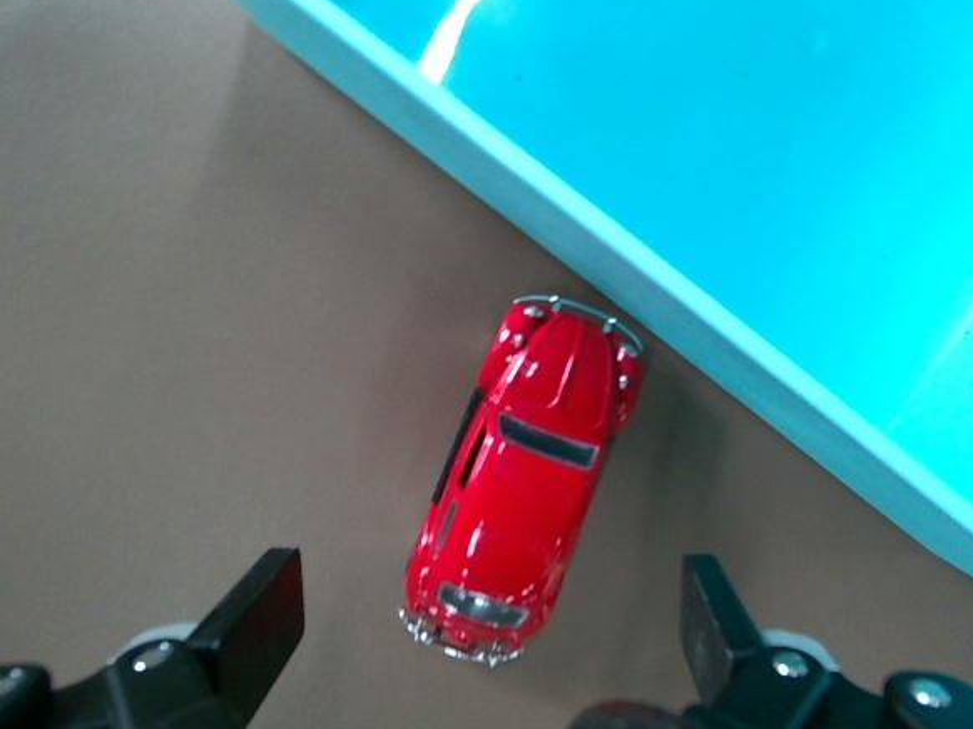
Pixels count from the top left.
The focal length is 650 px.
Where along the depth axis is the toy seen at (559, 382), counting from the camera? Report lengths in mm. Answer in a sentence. Along the camera's viewing axis, the toy seen at (559, 382) is 179mm out.
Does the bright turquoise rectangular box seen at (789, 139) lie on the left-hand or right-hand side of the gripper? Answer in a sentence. Aligning the TCP with the bright turquoise rectangular box requires a shift to the right.
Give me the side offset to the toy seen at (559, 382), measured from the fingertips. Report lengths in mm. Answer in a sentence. Measured sideways from the fingers, the position of the toy seen at (559, 382) is 17mm right.
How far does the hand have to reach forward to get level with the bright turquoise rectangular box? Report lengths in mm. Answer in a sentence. Along the gripper's pointing direction, the bright turquoise rectangular box lies ahead of the fingertips by 65mm.
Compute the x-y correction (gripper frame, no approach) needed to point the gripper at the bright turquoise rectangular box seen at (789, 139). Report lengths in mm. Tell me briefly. You'd move 95mm right and 117mm up.
